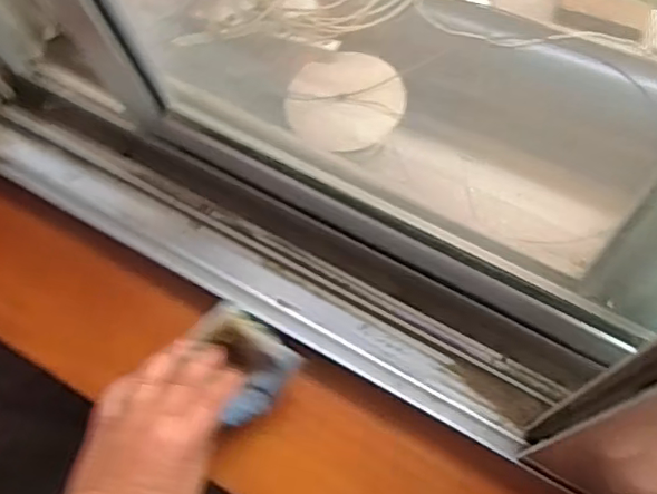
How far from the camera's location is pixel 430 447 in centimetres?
50.7

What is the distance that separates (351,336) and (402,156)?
3.341 feet

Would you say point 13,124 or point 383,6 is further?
point 383,6

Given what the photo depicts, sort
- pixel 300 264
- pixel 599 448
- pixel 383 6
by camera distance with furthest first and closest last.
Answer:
pixel 383 6 > pixel 300 264 > pixel 599 448

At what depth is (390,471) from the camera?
505 mm

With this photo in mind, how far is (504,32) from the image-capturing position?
57.54 inches

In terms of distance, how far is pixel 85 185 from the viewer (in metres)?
0.606

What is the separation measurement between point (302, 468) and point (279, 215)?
0.667 feet

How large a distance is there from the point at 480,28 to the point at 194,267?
112.4 centimetres

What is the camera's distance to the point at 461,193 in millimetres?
1511

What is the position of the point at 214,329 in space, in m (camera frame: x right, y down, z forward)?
(-0.084, 0.059, 0.517)

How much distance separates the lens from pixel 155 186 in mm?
606

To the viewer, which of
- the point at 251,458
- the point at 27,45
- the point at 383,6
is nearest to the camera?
the point at 251,458

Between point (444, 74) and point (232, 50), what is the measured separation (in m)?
0.509

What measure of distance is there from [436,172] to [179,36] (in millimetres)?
674

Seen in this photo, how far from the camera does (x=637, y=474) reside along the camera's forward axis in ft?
1.428

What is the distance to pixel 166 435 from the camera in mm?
468

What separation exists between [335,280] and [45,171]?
0.956 ft

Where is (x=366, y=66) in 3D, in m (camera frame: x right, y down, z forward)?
(0.084, -0.392, 1.357)

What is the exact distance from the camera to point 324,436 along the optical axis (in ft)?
1.684

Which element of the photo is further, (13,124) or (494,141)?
(494,141)

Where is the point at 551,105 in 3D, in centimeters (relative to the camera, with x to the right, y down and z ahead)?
(49.9, -31.5, 138.5)

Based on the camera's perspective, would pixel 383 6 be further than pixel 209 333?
Yes
